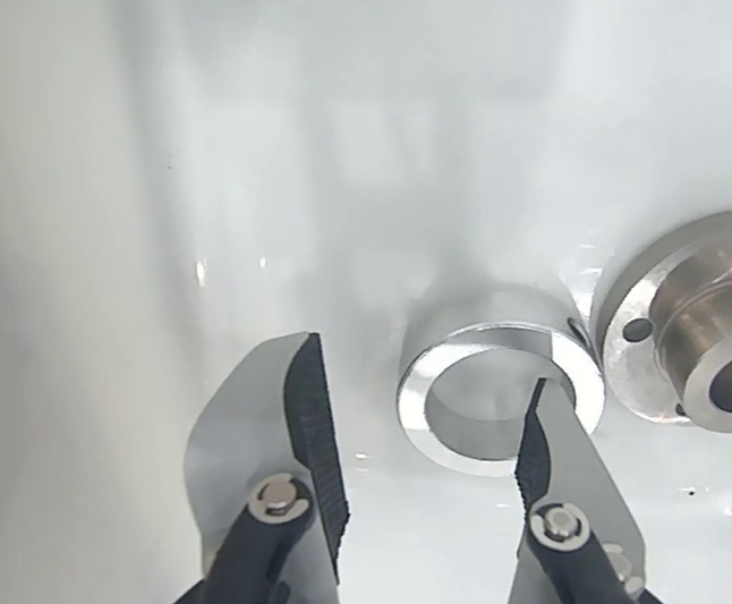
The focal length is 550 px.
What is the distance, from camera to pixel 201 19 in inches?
4.20

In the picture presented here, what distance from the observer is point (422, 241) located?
4.80 inches

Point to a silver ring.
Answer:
[456, 457]

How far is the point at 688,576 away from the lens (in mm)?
160

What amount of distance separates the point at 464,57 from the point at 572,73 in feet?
0.066

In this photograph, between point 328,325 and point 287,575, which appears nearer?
point 287,575

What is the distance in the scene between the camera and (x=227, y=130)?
4.55 inches

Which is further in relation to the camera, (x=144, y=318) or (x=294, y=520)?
(x=144, y=318)

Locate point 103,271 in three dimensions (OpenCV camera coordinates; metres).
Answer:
(-0.062, -0.007, 0.136)

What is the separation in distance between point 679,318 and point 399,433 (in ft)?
0.260

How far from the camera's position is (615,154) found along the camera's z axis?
0.108 metres

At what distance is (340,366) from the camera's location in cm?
14.2

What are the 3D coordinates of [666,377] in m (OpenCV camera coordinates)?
(0.071, 0.017, 0.119)

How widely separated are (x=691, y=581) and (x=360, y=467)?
0.120 meters

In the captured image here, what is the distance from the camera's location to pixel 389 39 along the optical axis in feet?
0.340

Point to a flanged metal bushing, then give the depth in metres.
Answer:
(728,330), 0.099 metres

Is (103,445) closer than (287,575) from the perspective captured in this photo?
No

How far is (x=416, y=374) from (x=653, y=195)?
0.206 feet

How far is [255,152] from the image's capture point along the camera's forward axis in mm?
117
